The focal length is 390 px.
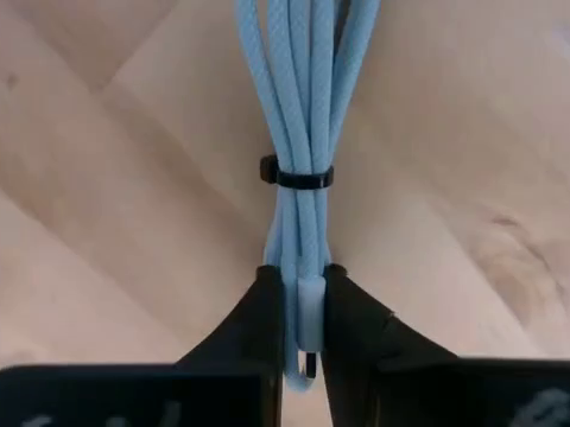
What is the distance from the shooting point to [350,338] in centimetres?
7.3

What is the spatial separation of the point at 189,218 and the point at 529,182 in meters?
0.091

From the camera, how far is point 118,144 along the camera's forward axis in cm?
10.1

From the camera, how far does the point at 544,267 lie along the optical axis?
112 mm

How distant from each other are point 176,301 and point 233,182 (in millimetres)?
48

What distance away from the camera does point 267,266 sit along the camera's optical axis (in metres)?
0.105

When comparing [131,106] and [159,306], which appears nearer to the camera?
[131,106]

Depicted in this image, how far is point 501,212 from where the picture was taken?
105 mm

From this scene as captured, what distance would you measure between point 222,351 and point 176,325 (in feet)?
0.253

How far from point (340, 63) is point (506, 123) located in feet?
0.139

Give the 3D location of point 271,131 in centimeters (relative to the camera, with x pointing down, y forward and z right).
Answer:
(-2.0, 9.4, -0.4)

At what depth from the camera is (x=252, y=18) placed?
0.083 metres

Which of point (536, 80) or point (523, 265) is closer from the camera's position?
point (536, 80)

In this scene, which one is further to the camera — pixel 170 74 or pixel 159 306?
pixel 159 306

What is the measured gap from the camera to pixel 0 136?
102 mm

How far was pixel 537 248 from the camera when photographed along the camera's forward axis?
109 millimetres

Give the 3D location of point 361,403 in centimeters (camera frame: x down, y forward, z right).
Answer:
(3.4, 6.9, 1.4)
